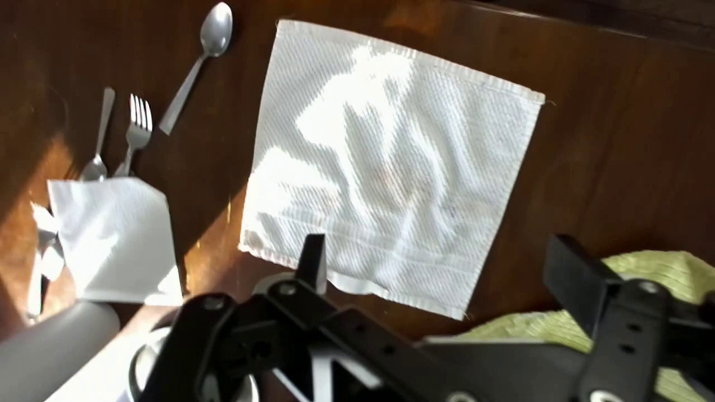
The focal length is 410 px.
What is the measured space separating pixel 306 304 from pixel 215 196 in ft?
1.406

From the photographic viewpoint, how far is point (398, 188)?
0.465 m

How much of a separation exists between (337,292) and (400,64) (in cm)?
27.5

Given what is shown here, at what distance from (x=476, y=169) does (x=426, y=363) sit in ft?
1.285

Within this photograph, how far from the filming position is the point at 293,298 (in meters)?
0.112

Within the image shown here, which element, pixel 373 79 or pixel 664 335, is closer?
pixel 664 335

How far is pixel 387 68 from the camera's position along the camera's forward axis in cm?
43.5

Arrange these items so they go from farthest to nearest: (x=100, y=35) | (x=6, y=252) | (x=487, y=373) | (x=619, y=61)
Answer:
1. (x=6, y=252)
2. (x=100, y=35)
3. (x=619, y=61)
4. (x=487, y=373)

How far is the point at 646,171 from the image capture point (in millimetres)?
430

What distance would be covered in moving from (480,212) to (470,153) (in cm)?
6.8

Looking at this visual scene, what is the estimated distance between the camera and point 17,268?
1.864ft

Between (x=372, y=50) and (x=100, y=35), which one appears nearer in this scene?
(x=372, y=50)

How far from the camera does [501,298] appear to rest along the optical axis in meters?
0.483

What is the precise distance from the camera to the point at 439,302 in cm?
48.7

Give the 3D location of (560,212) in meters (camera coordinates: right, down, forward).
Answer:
(0.220, 0.010, 0.451)

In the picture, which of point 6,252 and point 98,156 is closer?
point 98,156

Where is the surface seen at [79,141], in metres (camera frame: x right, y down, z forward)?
(-0.350, -0.077, 0.511)

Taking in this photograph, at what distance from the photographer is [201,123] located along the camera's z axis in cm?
48.4

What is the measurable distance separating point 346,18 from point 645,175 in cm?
35.5

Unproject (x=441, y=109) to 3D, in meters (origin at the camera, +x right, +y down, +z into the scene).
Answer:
(0.087, -0.100, 0.439)

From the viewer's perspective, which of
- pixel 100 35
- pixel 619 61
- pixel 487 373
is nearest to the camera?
pixel 487 373

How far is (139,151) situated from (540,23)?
18.66 inches

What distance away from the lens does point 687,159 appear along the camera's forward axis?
0.423 m
